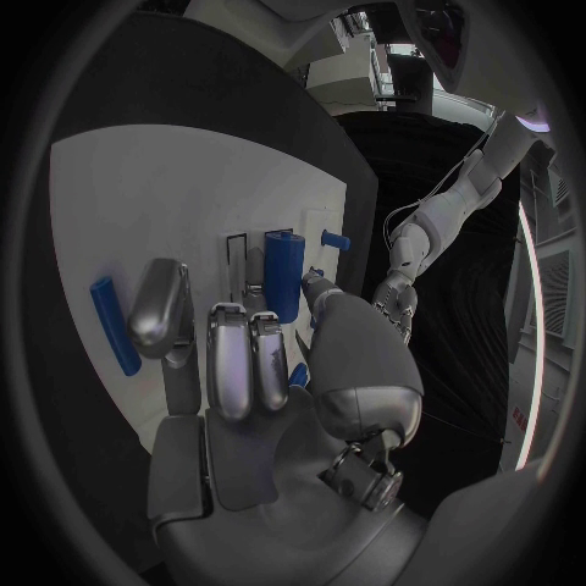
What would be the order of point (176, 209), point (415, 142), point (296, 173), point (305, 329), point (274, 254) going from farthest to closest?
point (415, 142)
point (305, 329)
point (296, 173)
point (274, 254)
point (176, 209)

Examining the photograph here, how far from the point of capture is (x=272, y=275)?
0.133 metres

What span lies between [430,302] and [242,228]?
1077 millimetres

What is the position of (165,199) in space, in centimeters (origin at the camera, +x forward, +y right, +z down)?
(8.3, -8.1, -4.8)

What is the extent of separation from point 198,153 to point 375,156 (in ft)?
4.857

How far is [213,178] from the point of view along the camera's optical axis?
10.6cm

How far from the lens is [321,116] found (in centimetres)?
19.2

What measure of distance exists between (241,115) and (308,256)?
162 mm

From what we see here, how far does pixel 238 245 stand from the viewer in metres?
0.128

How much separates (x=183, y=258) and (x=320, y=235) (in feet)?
0.648

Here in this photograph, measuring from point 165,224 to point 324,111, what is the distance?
0.253 meters

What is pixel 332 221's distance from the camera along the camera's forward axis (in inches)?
10.86

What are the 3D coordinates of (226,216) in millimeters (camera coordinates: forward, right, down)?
(124, -51, -49)

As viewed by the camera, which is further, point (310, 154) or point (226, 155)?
point (310, 154)

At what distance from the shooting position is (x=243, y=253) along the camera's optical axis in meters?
0.133

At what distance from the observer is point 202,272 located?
0.118 m

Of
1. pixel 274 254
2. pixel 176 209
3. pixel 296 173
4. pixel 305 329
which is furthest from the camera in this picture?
pixel 305 329

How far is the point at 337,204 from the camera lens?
286mm

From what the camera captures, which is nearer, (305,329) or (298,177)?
(298,177)

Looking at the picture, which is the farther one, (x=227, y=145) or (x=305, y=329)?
(x=305, y=329)

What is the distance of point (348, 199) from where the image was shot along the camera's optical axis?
33.1 centimetres

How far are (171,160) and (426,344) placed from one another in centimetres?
113.6

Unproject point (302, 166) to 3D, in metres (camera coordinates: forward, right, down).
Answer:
(0.183, 0.016, -0.125)
